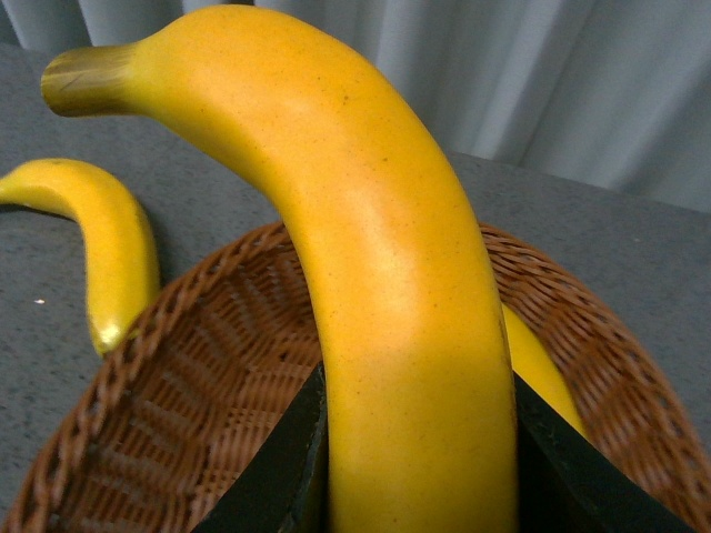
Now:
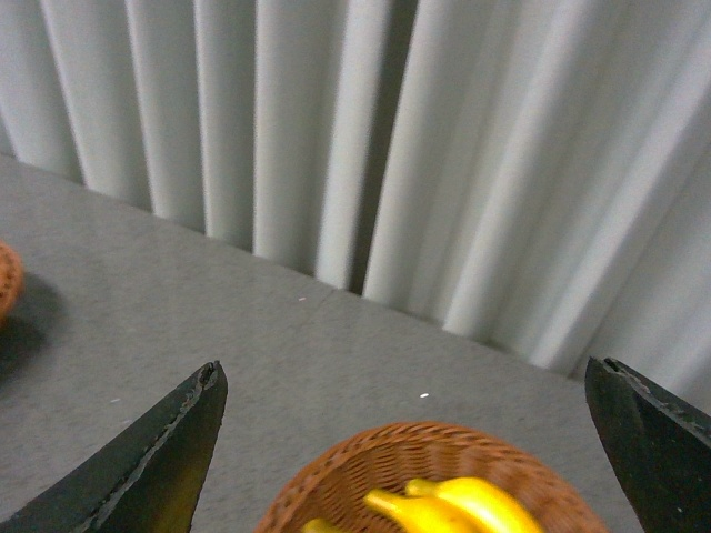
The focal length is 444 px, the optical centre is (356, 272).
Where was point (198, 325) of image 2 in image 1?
[25, 156]
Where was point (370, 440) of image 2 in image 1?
[275, 234]
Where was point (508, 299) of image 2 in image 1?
[439, 76]
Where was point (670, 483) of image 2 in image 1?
on the gripper
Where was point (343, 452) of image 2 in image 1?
[238, 253]
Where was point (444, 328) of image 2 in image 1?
hidden
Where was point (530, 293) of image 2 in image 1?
[466, 63]
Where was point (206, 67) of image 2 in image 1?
out of view
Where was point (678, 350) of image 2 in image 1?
[638, 105]
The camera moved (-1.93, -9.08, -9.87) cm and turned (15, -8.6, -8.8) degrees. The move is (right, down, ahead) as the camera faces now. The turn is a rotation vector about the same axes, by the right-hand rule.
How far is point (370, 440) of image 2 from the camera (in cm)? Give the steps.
Match in image 1: (275, 234)
Lens distortion: small
Corrected for the turn = (275, 234) rotated by (-15, 8.6, 8.8) degrees = (340, 344)
Parallax in y = 344 − 440 = -96 px
Pixels from centre = 344 − 272 = 72 px
Depth = (focal length × move down − pixels from centre × move ahead) ÷ parallax = (444 × (-9.08) − 72 × (-9.87)) ÷ (-96) = (-4031.52 − (-710.64)) ÷ (-96) = -3320.88 ÷ (-96) = 34.6 cm
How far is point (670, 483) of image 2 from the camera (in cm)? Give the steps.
Match in image 1: it moves with the camera, so can't triangulate
Depth ≈ 7.7 cm
